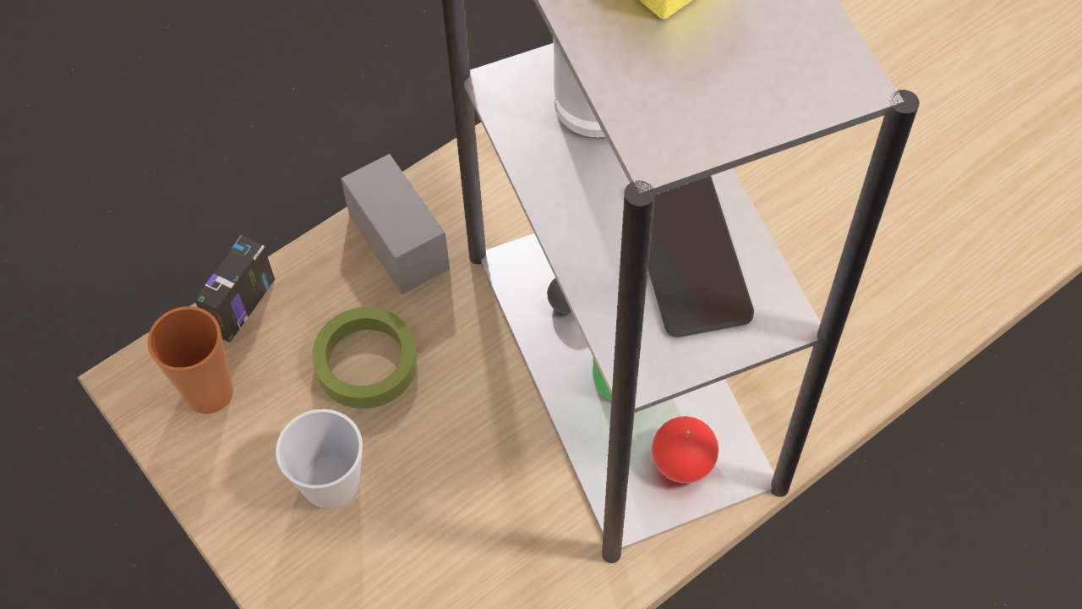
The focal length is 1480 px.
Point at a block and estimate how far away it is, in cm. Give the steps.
Pixel: (396, 223)
Edge pixels: (360, 168), (432, 277)
Apparent span = √((432 − 360)² + (277 − 168)²) = 131 px
True span ≈ 13.4 cm
Depth = focal length × true span ÷ apparent span = 1480 × 13.4 ÷ 131 = 151.4 cm
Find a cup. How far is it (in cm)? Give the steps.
Pixel: (321, 457)
Edge pixels: (314, 503), (322, 410)
Apparent span = √((322 − 314)² + (503 − 410)²) = 93 px
True span ≈ 8.7 cm
Depth = focal length × true span ÷ apparent span = 1480 × 8.7 ÷ 93 = 138.5 cm
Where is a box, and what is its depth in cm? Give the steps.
Pixel: (237, 286)
Edge pixels: (215, 316), (264, 248)
Apparent span = √((264 − 215)² + (316 − 248)²) = 84 px
True span ≈ 8.6 cm
Depth = focal length × true span ÷ apparent span = 1480 × 8.6 ÷ 84 = 151.5 cm
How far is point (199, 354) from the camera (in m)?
1.45
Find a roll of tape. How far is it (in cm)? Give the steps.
Pixel: (357, 324)
Edge pixels: (314, 367), (415, 347)
Apparent span = √((415 − 314)² + (367 − 347)²) = 103 px
True span ≈ 10.0 cm
Depth = focal length × true span ÷ apparent span = 1480 × 10.0 ÷ 103 = 143.7 cm
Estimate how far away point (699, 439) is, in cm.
136.9
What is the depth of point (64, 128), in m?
2.41
